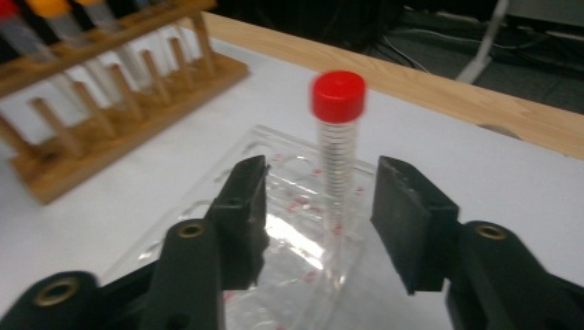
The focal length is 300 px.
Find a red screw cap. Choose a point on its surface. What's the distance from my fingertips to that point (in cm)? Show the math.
Where the fingertips would meet: pixel (315, 182), depth ≈ 11.2 cm
Red screw cap: pixel (339, 85), depth ≈ 10.9 cm
Ahead = object depth − fingertip depth = 10.9 − 11.2 = -0.3 cm
Right of the fingertips ≈ 0.9 cm
Down from the fingertips ≈ -3.5 cm
Straight-line distance = √(ahead² + right² + down²) = √((-0.3)² + 0.9² + (-3.5)²) = 3.6 cm
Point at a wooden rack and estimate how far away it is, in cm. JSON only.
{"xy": [55, 162], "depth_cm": 25.9}
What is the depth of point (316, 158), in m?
0.260
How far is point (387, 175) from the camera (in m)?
0.091
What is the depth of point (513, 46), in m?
1.508
